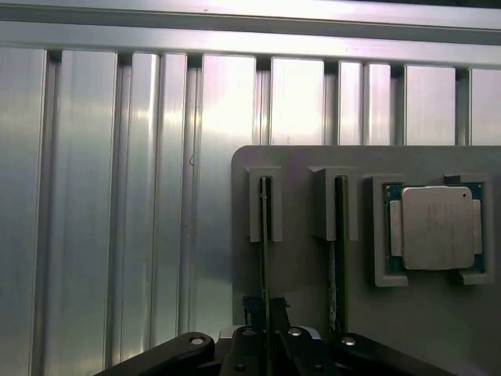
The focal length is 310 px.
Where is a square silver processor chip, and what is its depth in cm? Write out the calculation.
Pixel: (437, 213)
Edge pixels: (436, 186), (438, 269)
Apparent size = sqrt((438 - 436)**2 + (269 - 186)**2) = 83 px
Actual size ~ 4.2 cm
Distance = focal length * actual size / apparent size = 310 * 4.2 / 83 = 15.7 cm
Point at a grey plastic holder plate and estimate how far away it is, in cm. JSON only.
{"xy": [441, 320], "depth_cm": 16.8}
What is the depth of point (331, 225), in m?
0.147
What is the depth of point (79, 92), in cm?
17.3
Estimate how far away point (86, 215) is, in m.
0.171
